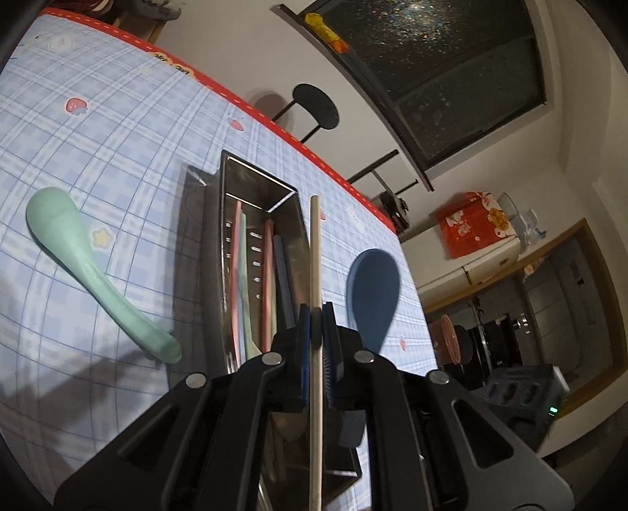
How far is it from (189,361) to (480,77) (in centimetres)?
183.6

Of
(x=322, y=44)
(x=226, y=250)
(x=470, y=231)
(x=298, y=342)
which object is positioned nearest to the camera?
(x=298, y=342)

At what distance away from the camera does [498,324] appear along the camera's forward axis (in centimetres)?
279.0

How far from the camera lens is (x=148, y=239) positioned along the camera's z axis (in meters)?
0.143

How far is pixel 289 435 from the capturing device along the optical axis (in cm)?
14.2

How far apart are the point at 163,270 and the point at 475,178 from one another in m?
2.084

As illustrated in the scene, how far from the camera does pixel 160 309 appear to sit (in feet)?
0.427

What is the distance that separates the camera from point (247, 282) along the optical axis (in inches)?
7.87

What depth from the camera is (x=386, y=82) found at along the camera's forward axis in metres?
1.050

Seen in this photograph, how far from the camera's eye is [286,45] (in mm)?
747

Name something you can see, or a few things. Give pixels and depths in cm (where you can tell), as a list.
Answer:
- black chair [314, 106]: 86.6 cm
- pale wooden chopstick [315, 251]
- mint green spoon [90, 271]
- long steel utensil tray [236, 175]: 20.8 cm
- blue spoon [373, 291]: 14.4 cm
- blue checked tablecloth [98, 129]

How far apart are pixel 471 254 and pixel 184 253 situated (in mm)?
1838

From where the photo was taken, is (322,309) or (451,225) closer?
(322,309)

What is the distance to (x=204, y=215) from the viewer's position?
0.190 m

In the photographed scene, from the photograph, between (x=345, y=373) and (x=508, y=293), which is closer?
(x=345, y=373)

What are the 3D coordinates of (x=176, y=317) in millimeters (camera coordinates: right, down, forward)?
(-91, 43, 137)

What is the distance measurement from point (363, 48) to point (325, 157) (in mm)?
677

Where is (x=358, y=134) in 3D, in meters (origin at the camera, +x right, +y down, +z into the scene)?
(0.248, -0.654, 1.214)
